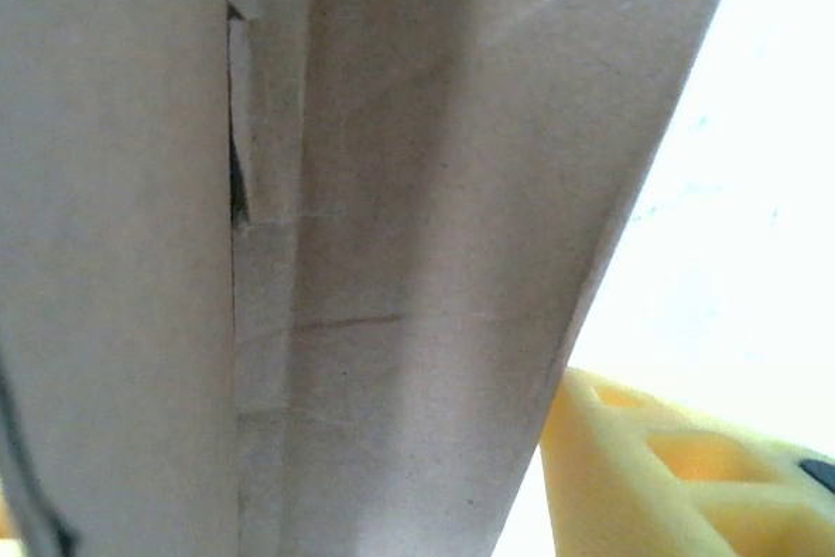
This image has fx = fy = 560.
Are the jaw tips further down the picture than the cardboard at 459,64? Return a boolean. true
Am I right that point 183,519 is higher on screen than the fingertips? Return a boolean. false
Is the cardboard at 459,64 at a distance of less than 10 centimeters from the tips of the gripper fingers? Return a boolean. true
